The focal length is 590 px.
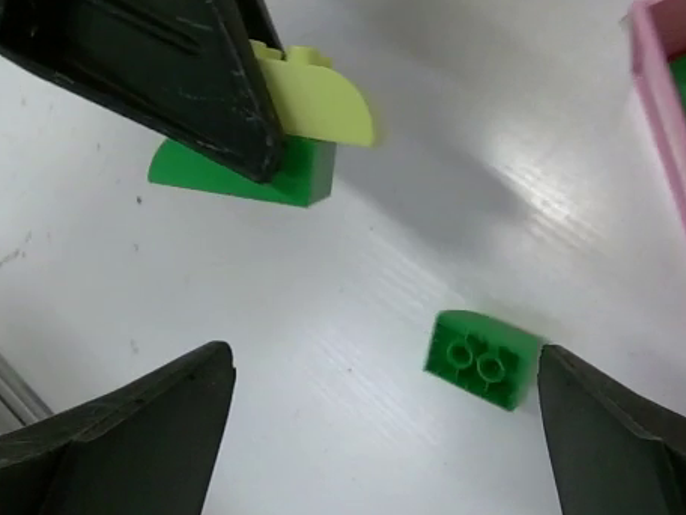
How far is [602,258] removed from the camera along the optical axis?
26.4 centimetres

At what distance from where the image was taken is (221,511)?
14.16 inches

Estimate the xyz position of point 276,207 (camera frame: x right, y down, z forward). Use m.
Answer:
(-0.037, -0.028, 0.344)

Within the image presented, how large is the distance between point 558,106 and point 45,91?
1.116 feet

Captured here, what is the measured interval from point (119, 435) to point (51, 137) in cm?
38.1

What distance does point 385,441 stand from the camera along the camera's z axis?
1.025 feet

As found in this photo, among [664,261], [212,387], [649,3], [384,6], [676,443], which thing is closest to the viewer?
[676,443]

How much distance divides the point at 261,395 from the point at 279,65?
23.0cm

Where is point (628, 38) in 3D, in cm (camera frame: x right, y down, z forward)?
(13.0, -10.0, 26.1)

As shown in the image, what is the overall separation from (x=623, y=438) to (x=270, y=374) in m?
0.28

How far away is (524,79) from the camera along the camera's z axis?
0.924 feet

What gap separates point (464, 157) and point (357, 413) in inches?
5.80

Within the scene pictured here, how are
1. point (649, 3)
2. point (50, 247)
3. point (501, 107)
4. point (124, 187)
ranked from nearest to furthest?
point (649, 3)
point (501, 107)
point (124, 187)
point (50, 247)

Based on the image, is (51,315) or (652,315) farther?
(51,315)

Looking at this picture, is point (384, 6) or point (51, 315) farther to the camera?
point (51, 315)

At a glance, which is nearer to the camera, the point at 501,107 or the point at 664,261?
the point at 664,261

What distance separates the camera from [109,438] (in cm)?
9.1

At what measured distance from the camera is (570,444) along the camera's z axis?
0.370 feet

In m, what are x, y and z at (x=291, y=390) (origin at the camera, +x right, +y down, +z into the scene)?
(-0.029, 0.076, 0.339)

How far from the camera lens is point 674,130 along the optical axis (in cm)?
18.9

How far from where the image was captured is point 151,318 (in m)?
0.38

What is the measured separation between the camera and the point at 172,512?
0.11 m
